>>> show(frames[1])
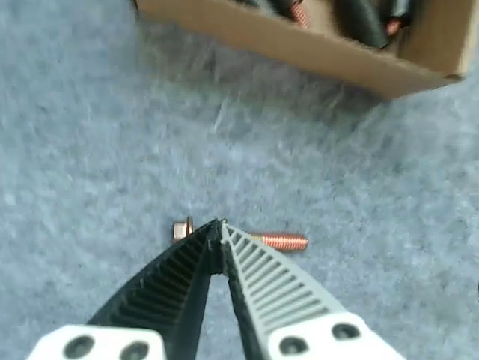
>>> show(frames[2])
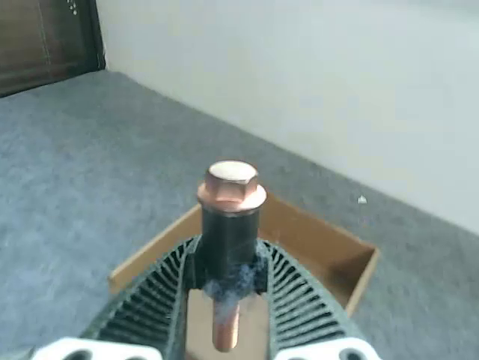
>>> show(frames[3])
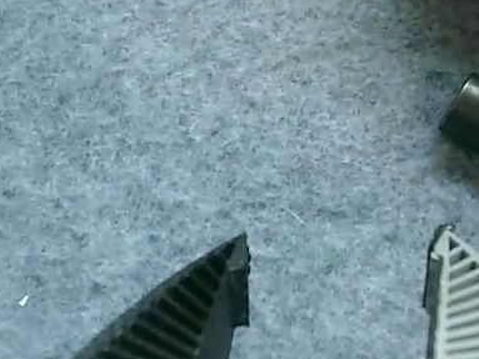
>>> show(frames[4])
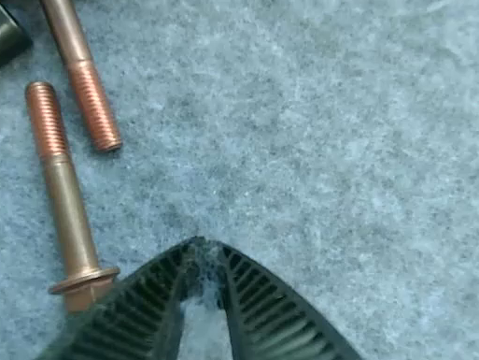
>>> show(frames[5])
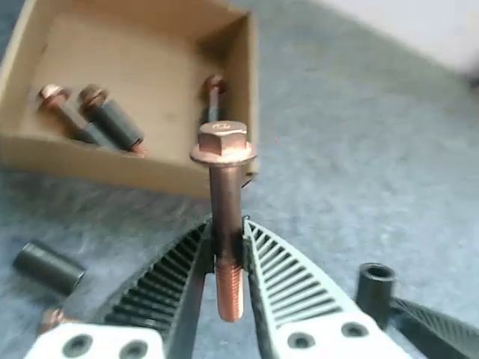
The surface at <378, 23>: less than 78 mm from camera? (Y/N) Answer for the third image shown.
N.

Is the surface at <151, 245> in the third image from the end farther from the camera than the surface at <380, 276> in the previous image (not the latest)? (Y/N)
Y.

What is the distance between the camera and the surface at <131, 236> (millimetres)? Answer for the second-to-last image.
About 135 mm.

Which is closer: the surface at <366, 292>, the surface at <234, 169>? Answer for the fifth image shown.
The surface at <234, 169>.

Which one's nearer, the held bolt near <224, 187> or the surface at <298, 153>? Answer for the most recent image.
The held bolt near <224, 187>.

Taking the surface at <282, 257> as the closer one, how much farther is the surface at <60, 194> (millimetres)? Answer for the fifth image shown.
About 106 mm.

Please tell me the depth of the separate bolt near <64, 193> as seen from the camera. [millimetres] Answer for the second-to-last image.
About 129 mm.

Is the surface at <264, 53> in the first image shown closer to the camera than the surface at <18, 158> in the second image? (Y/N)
Y.

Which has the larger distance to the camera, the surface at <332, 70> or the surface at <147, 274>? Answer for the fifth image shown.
The surface at <332, 70>.

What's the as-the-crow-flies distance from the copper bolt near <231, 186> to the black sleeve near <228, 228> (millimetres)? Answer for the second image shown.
About 12 mm.

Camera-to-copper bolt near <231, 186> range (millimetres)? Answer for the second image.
About 92 mm.

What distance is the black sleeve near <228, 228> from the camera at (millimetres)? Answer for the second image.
About 95 mm.

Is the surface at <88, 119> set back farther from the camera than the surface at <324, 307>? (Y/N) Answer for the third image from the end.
Y.

